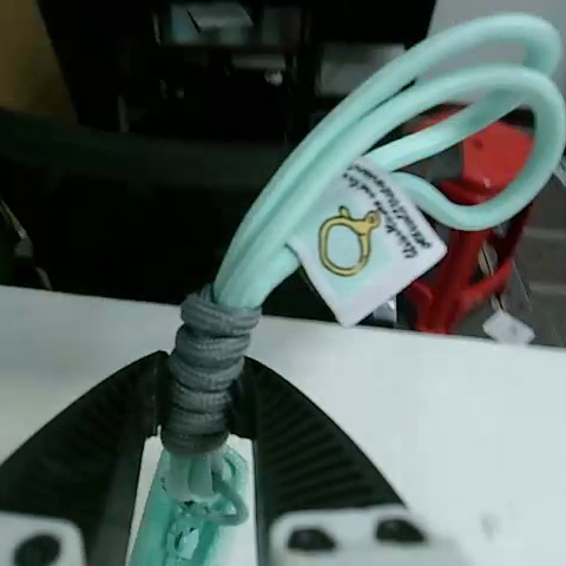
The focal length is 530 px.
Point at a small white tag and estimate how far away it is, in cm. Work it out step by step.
Position in the image: (366, 242)
Edges: (310, 277), (410, 201)
Size in the image = √((410 - 310)² + (277 - 201)²) = 126 px
Actual size ≈ 3.0 cm
Depth = focal length · actual size / size in the image = 530 · 3.0 / 126 = 12.6 cm
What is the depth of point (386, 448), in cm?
41.8
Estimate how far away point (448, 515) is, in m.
0.39
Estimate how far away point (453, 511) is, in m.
0.39
